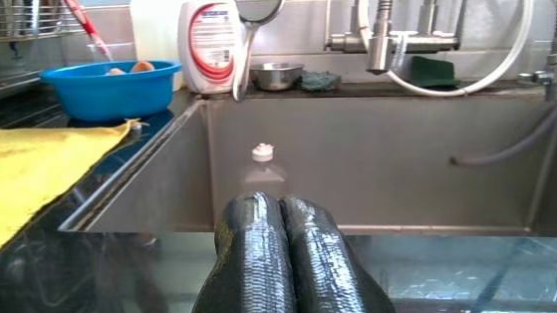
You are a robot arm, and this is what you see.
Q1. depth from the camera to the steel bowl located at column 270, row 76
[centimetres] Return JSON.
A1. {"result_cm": 59.3}

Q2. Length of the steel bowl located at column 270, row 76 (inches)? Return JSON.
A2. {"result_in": 2.9}

